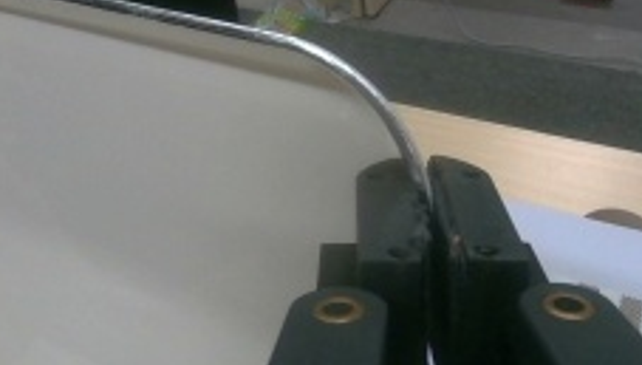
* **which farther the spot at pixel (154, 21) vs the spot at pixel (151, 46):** The spot at pixel (151, 46)
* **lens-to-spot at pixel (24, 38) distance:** 6.7 in
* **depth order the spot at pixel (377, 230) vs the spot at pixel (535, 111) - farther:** The spot at pixel (535, 111)
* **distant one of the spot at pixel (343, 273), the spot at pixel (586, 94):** The spot at pixel (586, 94)
